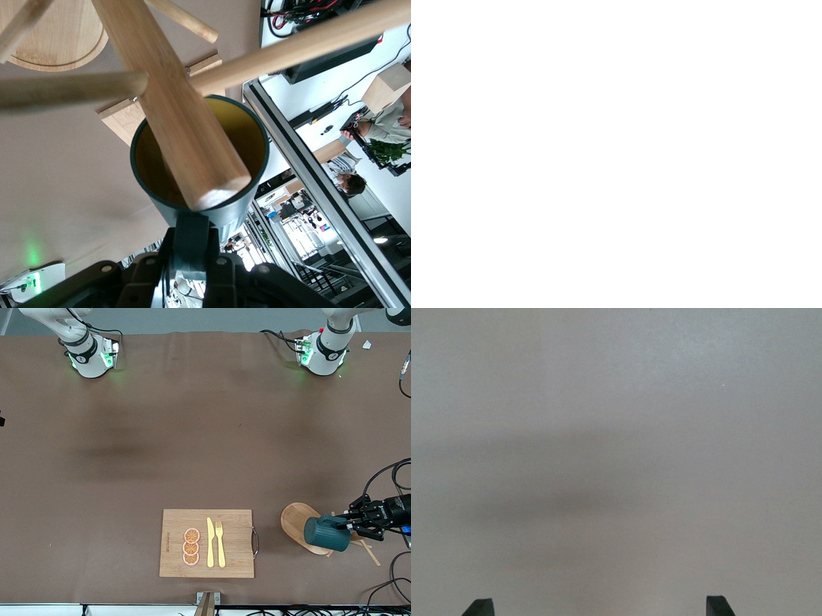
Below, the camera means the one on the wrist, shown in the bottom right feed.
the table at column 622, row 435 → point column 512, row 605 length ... 36 cm.
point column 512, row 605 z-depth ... 64 cm.
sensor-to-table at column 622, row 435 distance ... 57 cm.
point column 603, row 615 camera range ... 64 cm.
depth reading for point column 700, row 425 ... 56 cm.
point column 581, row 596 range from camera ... 63 cm.
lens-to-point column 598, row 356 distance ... 54 cm.
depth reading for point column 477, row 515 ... 60 cm.
